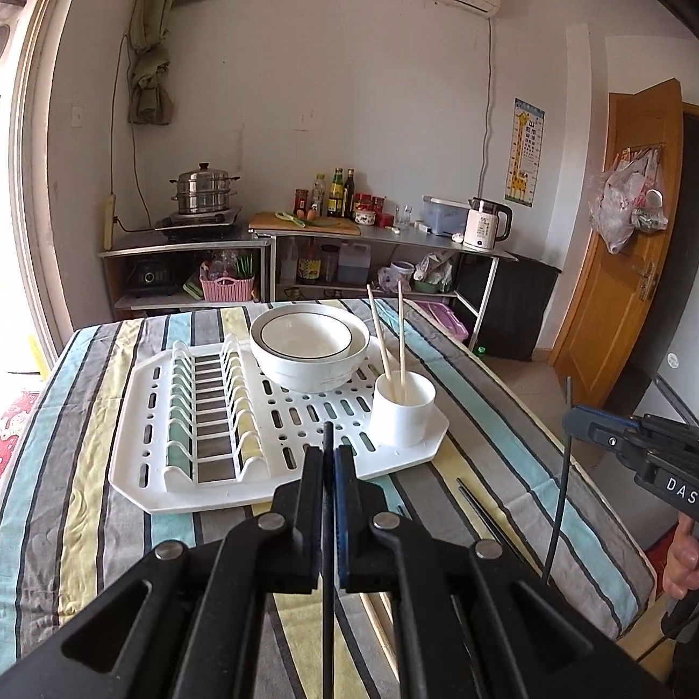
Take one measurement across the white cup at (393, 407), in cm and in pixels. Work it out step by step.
Physical span ~ 6.4 cm
Opposite edges: (373, 404), (430, 414)
Apparent span = sqrt((430 - 373)**2 + (414 - 404)**2) = 58 px
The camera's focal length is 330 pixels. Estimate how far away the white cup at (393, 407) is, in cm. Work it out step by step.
Distance = focal length * physical span / apparent span = 330 * 6.4 / 58 = 36.4 cm
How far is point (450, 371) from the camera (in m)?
0.517
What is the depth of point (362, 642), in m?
0.193
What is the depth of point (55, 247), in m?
0.782
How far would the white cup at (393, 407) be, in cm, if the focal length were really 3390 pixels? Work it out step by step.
Distance = focal length * physical span / apparent span = 3390 * 6.4 / 58 = 374.1 cm
